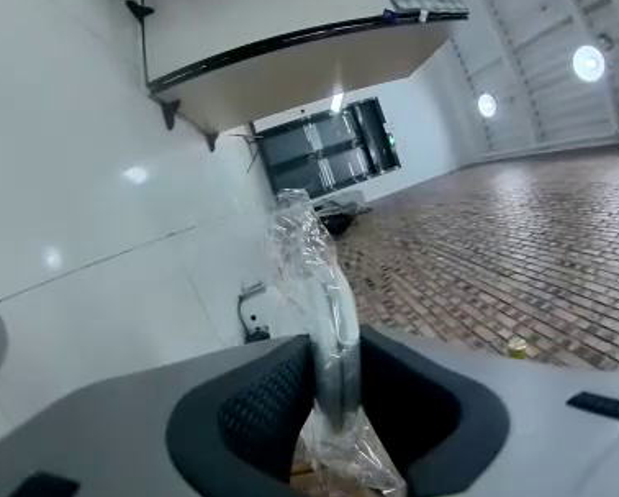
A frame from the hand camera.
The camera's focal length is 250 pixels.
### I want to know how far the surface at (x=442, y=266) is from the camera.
Approximately 155.7 centimeters.

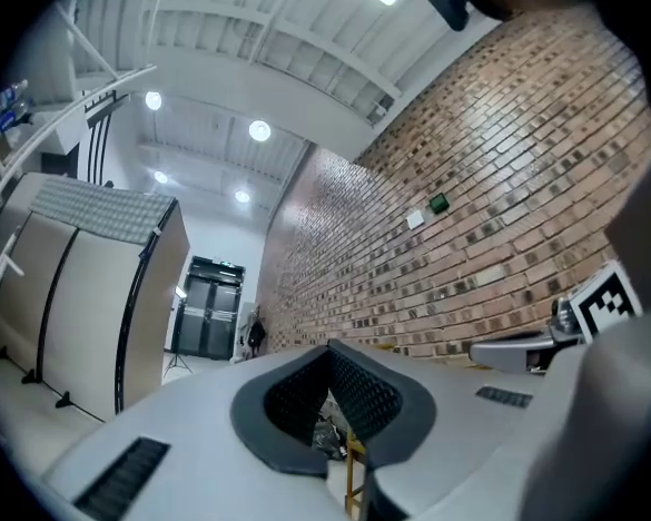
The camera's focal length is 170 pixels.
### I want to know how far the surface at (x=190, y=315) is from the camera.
Approximately 417.7 centimeters.

